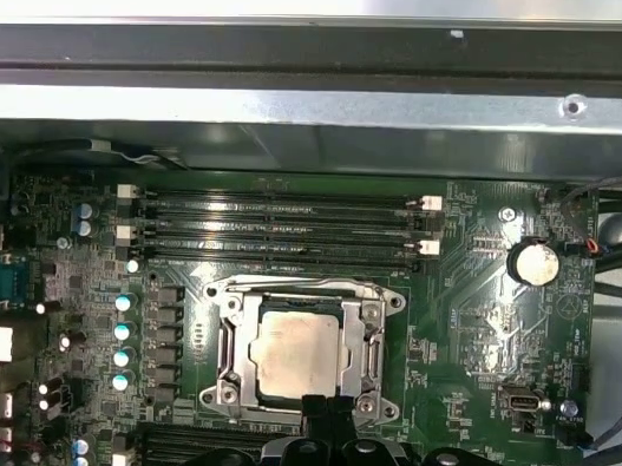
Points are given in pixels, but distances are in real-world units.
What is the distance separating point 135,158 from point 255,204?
62mm

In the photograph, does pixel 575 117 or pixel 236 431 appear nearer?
pixel 575 117

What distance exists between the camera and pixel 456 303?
9.24 inches

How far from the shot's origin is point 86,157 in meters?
0.22

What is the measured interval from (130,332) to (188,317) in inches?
1.19

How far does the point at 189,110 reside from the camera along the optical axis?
90 mm

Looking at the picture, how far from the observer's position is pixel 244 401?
234 millimetres

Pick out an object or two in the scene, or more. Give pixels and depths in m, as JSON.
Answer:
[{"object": "cpu cover", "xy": [234, 350], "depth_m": 0.236}, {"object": "coin battery", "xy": [535, 264], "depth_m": 0.227}]

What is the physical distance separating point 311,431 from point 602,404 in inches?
7.50

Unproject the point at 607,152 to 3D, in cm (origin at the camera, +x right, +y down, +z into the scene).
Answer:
(10.0, -2.7, 16.0)

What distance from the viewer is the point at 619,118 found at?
0.284 feet

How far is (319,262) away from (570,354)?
13.2 cm

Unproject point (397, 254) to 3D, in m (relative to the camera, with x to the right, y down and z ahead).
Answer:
(0.042, 0.011, 0.234)

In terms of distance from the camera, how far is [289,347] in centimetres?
23.1

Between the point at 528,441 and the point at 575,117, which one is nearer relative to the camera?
the point at 575,117

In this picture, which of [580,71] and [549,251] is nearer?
[580,71]

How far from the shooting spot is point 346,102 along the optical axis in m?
0.09

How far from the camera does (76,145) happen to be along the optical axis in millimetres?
191
